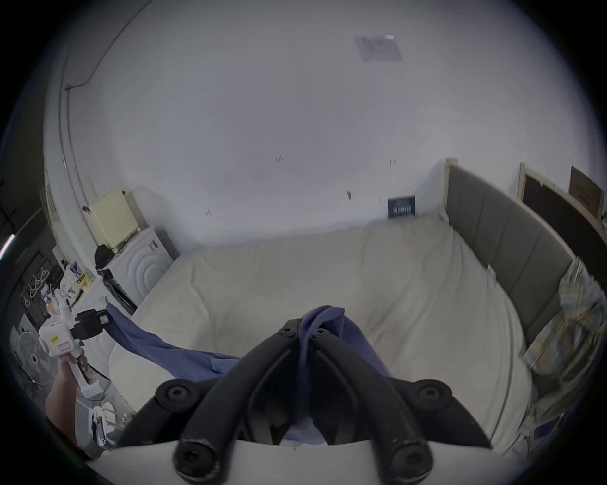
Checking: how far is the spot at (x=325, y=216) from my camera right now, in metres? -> approx. 1.074 m
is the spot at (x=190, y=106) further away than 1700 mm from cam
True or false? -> false
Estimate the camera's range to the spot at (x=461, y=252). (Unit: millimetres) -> approx. 598 mm
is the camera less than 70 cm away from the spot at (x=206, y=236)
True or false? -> false
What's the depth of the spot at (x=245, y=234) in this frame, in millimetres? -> approx. 1238 mm
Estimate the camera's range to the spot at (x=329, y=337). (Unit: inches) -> approx. 3.4 in
